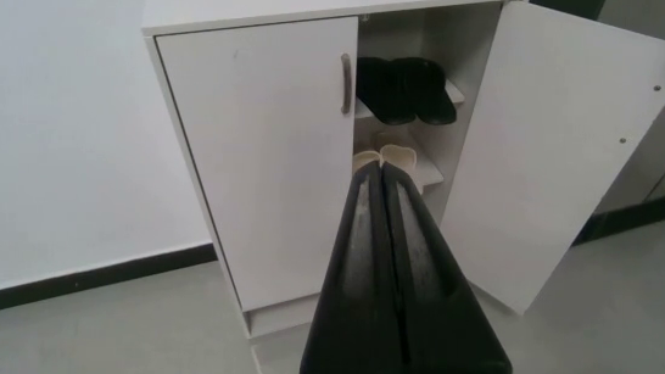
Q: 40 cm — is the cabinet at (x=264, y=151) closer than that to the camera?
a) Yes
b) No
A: b) No
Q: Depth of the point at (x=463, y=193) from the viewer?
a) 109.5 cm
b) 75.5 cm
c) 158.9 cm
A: b) 75.5 cm
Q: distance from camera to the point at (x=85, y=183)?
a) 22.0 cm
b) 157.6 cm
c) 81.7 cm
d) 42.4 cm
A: c) 81.7 cm
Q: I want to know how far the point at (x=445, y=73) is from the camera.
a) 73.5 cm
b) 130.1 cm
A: a) 73.5 cm
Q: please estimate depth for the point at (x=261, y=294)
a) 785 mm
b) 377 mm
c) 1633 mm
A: a) 785 mm
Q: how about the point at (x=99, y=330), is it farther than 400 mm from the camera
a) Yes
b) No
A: a) Yes
